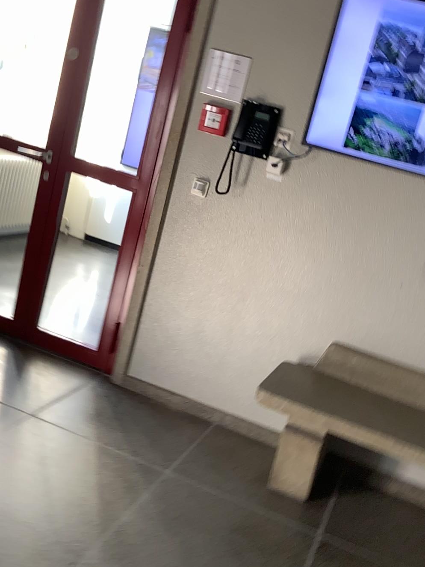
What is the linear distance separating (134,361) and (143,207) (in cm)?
82

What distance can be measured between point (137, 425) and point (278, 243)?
111 cm

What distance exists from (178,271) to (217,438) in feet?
2.83

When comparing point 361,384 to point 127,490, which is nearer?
point 127,490

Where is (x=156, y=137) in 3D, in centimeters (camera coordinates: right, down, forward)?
(-28, -74, 348)

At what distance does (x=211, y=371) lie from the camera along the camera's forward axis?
3.55 m

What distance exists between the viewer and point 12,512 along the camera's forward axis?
2.46 metres

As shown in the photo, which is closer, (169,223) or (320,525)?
(320,525)

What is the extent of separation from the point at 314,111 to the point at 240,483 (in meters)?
1.73

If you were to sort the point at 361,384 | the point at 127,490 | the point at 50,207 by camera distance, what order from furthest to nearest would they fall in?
the point at 50,207 → the point at 361,384 → the point at 127,490

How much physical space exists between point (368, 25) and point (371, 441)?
5.90 ft

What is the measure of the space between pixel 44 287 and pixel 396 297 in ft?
6.95

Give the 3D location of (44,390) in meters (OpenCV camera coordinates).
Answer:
(-0.83, 0.53, 3.45)

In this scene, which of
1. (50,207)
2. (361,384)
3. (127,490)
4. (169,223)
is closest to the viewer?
(127,490)

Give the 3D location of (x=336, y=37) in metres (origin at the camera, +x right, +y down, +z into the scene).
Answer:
(0.56, -1.11, 3.07)

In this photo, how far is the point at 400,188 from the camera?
10.2 ft

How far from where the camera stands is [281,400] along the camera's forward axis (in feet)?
9.64

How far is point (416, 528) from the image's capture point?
305 centimetres

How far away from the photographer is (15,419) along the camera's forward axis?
3103 mm

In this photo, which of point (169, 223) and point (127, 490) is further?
point (169, 223)

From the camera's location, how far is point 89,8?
11.6 feet

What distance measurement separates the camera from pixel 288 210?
10.8 ft

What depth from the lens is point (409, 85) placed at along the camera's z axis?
9.72 feet
